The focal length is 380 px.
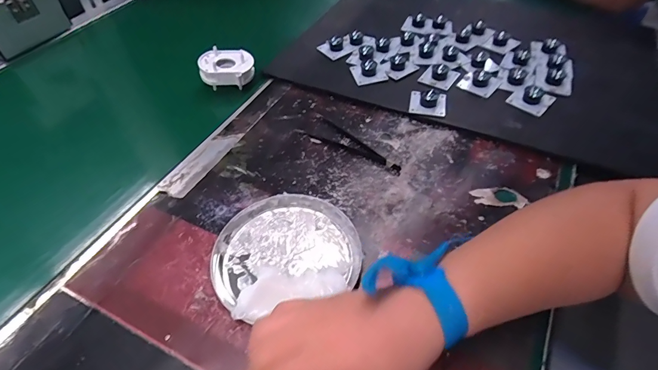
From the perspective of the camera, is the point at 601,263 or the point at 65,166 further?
the point at 65,166

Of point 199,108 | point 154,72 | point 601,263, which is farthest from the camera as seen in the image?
point 199,108

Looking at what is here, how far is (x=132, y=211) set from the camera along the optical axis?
0.386m

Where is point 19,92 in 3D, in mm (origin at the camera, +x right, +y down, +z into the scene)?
(-510, -152, 627)

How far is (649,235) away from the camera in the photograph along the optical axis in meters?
0.240

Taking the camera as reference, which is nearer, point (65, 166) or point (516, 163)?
point (516, 163)

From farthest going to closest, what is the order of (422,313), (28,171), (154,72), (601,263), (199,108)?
(199,108)
(154,72)
(28,171)
(601,263)
(422,313)

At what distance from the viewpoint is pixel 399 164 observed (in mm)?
413

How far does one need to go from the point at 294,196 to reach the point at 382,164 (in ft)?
0.345

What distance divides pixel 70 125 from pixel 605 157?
1117mm

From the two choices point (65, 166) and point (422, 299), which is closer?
point (422, 299)

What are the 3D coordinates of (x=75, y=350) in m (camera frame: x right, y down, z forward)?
(-0.197, 0.128, 0.296)

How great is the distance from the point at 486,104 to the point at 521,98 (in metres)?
0.040

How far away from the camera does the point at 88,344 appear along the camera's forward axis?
0.979 feet

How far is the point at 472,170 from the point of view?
0.407 metres

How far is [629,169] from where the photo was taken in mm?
827

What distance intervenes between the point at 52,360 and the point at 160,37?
0.744m

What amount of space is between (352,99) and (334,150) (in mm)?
90

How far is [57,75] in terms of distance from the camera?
0.678 m

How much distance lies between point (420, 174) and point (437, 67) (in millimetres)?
175

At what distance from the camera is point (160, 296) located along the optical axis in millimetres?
321

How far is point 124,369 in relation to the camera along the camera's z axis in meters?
0.286

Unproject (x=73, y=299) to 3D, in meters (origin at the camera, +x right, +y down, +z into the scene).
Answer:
(-0.217, 0.098, 0.323)
